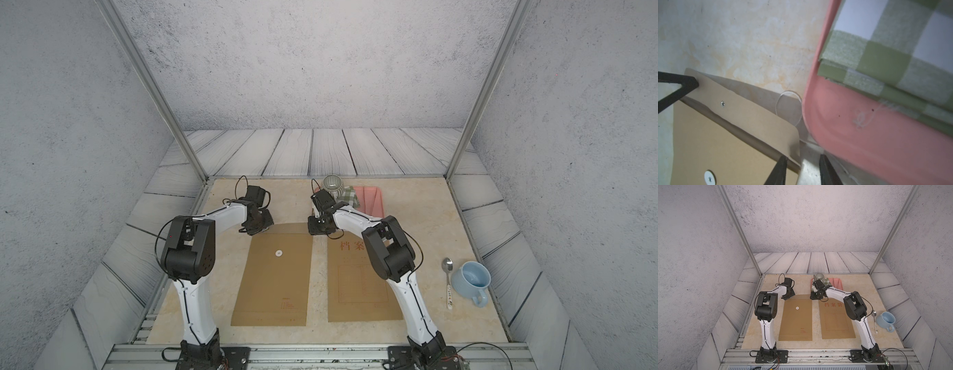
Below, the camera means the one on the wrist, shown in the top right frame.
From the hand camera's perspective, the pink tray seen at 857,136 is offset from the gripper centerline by 1.0 inches up.
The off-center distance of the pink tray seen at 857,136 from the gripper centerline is 1.6 inches to the right.
